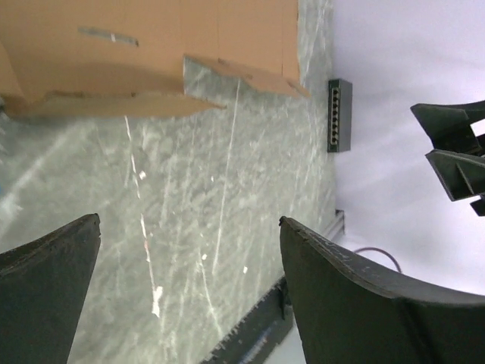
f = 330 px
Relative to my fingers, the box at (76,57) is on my left.
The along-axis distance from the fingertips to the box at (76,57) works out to 15.3 cm.
